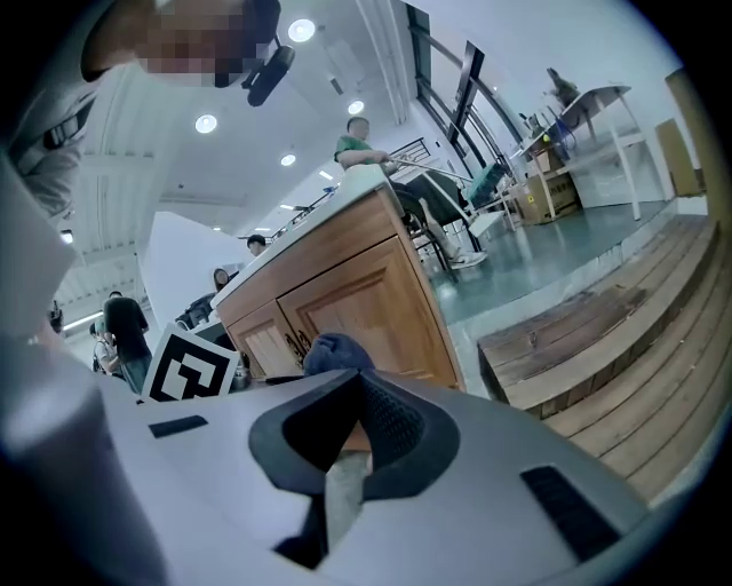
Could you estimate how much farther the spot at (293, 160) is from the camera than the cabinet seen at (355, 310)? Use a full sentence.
The difference in camera distance, the spot at (293, 160) minus the cabinet seen at (355, 310), is 439.9 cm.

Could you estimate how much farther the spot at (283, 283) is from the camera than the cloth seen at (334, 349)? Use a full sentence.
The difference in camera distance, the spot at (283, 283) minus the cloth seen at (334, 349), is 13.9 cm.

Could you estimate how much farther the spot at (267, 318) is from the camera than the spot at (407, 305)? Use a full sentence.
The difference in camera distance, the spot at (267, 318) minus the spot at (407, 305), is 10.8 cm.

